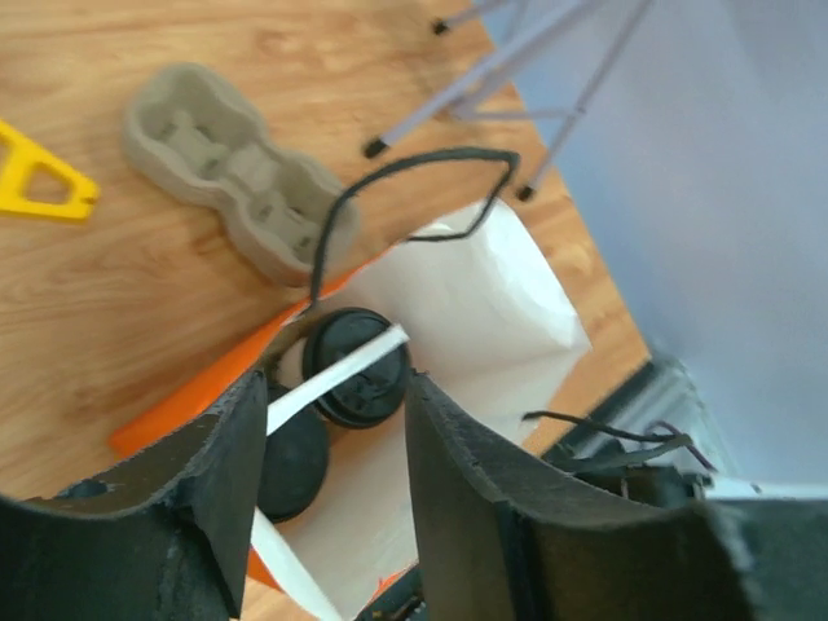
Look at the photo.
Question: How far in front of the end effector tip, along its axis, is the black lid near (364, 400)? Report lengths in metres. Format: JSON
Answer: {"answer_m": 0.124}

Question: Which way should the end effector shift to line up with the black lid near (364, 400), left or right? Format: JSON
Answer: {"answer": "right"}

